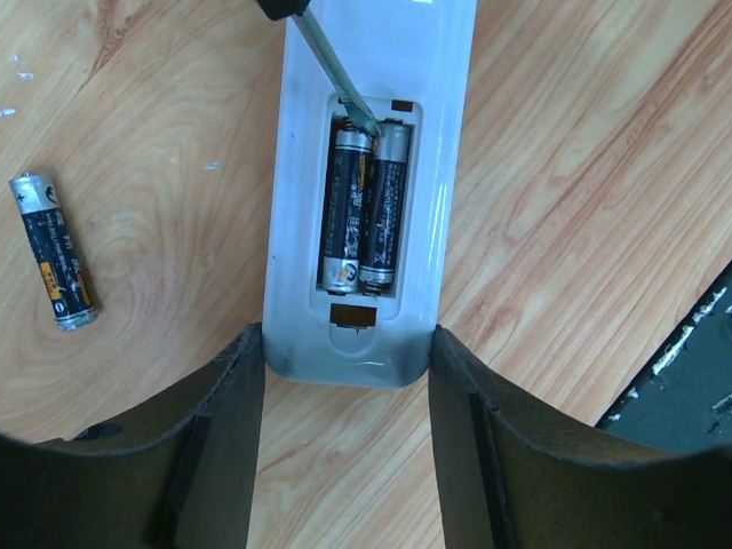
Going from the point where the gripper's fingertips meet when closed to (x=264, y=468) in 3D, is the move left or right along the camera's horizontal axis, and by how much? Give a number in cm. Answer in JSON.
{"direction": "left", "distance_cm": 2.8}

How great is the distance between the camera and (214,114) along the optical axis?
13.8cm

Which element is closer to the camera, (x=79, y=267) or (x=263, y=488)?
(x=79, y=267)

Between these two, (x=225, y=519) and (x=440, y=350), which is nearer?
(x=225, y=519)

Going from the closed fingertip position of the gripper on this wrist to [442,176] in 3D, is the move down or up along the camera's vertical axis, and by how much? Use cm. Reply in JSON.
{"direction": "up", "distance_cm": 4.4}

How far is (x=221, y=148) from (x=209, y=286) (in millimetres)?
40

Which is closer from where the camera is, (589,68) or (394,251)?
(394,251)

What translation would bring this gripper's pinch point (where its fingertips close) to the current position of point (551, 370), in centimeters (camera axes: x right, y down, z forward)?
(7.1, 1.5, 2.6)

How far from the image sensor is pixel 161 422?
78mm

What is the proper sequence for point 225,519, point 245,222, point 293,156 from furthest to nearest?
1. point 245,222
2. point 293,156
3. point 225,519

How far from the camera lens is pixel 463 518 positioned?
0.103 m

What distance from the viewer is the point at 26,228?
0.126m

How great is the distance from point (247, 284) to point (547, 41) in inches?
4.66

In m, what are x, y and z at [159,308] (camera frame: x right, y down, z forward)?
(-0.061, 0.010, 0.145)

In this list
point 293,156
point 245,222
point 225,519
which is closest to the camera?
point 225,519

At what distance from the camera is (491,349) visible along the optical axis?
0.554ft

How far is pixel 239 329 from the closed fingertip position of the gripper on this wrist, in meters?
0.034

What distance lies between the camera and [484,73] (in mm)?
152

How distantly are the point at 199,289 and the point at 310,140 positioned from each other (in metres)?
0.057

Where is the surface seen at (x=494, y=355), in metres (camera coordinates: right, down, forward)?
(0.044, 0.028, 0.169)

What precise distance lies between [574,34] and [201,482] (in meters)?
0.161

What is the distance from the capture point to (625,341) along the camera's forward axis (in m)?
0.179

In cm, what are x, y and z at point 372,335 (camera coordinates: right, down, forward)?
(0.2, 1.6, 13.4)

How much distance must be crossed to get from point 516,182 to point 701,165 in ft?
0.227

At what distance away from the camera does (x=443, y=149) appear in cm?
12.8

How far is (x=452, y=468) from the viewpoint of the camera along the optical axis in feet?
0.377

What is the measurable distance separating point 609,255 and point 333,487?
123 mm
